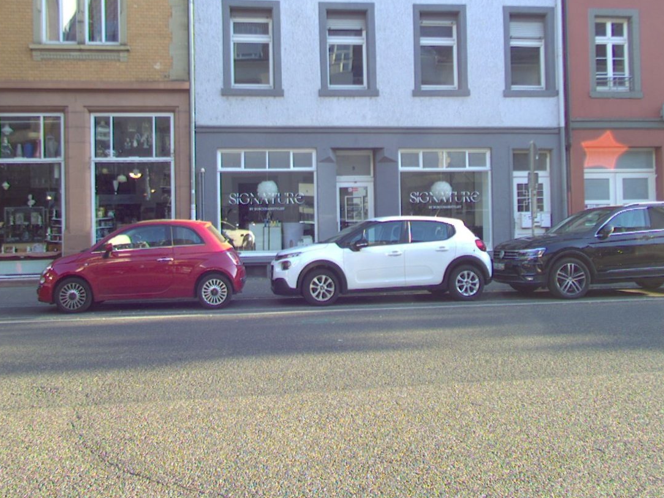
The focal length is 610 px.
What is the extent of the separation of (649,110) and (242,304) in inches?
466

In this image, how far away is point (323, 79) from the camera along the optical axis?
47.4ft

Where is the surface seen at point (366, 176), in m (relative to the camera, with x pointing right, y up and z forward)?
(0.85, 1.78, 15.29)

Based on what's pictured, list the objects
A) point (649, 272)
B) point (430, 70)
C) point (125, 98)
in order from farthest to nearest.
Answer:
point (430, 70) → point (125, 98) → point (649, 272)

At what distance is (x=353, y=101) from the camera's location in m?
14.6

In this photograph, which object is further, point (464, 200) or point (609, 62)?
point (464, 200)

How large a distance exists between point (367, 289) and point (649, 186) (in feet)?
33.0

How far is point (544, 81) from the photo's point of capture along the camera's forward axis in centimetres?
1574

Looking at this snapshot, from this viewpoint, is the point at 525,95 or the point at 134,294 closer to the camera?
the point at 134,294

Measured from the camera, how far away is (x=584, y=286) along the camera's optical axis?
1081 centimetres

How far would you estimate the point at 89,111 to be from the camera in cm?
1355

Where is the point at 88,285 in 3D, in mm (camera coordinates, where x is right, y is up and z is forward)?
(-3945, -576, 9755)

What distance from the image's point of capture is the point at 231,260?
10199 millimetres

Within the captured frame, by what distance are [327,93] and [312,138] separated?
1.11m

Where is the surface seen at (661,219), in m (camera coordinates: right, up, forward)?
(5.85, 0.53, 11.27)

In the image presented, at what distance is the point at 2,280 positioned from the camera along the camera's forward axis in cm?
1345

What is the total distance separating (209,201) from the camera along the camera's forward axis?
14.1 meters

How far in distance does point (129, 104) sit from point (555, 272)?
966 cm

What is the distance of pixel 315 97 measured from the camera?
14442mm

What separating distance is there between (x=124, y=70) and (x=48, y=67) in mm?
1686

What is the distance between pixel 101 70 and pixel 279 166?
4.62 m

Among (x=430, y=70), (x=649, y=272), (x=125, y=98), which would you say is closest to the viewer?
(x=649, y=272)

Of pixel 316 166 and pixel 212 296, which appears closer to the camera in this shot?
pixel 212 296
